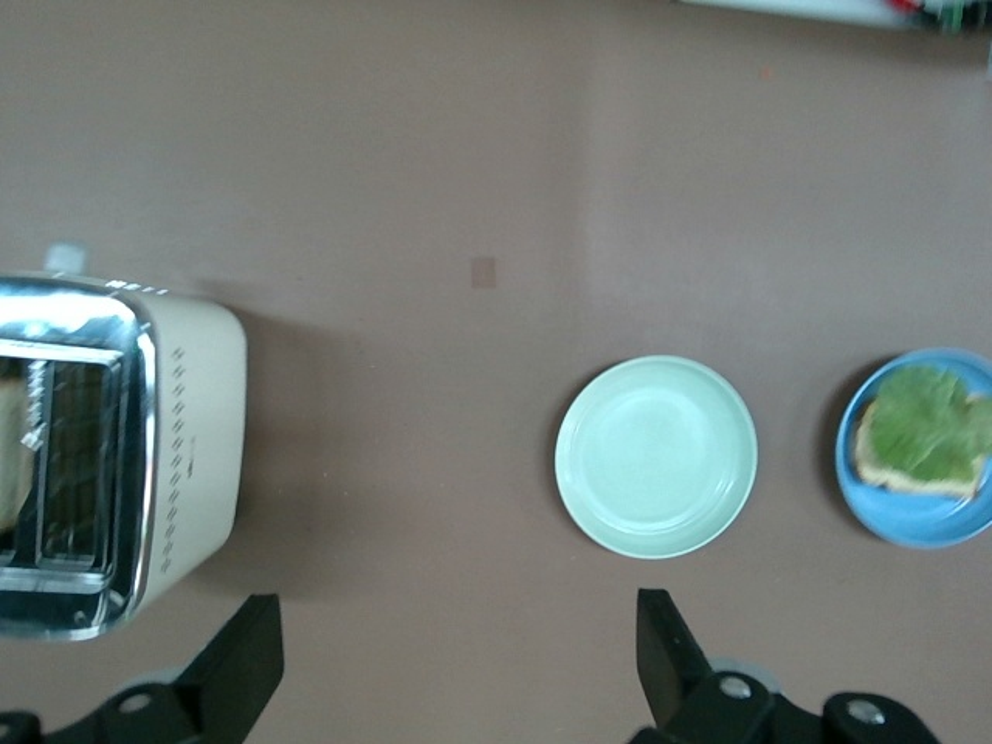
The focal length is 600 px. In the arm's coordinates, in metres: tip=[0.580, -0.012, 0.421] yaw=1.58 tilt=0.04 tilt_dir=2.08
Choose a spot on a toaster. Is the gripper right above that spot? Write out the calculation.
Toaster: pixel (121, 372)
Where the gripper would land: (476, 412)
Offset right in the picture ≈ -0.234 m
Offset up in the picture ≈ 0.055 m
Picture right, in the arm's axes = (cos(yaw), sin(yaw)) = (cos(1.58), sin(1.58)) = (-0.009, 1.000)
Picture up, in the arm's axes = (-sin(yaw), cos(yaw)) = (-1.000, -0.009)
Move = offset right × picture right + offset up × picture up = -0.234 × (-0.009, 1.000) + 0.055 × (-1.000, -0.009) = (-0.053, -0.234) m
Target = tip + move = (0.580, -0.012) + (-0.053, -0.234) = (0.527, -0.246) m
Distance to move = √((-0.053)² + (-0.234)²) = 0.240 m
Lined up (within 0.02 m)? 0.240 ≥ 0.02, so no
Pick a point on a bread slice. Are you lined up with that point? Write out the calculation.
Bread slice: pixel (16, 456)
Where the gripper would land: (476, 412)
Offset right in the picture ≈ -0.308 m
Offset up in the picture ≈ 0.000 m
Picture right, in the arm's axes = (cos(yaw), sin(yaw)) = (cos(1.58), sin(1.58)) = (-0.009, 1.000)
Picture up, in the arm's axes = (-sin(yaw), cos(yaw)) = (-1.000, -0.009)
Move = offset right × picture right + offset up × picture up = -0.308 × (-0.009, 1.000) + 0.000 × (-1.000, -0.009) = (0.003, -0.308) m
Target = tip + move = (0.580, -0.012) + (0.003, -0.308) = (0.583, -0.320) m
Distance to move = √(0.003² + (-0.308)²) = 0.308 m
Lined up (within 0.02 m)? 0.308 ≥ 0.02, so no
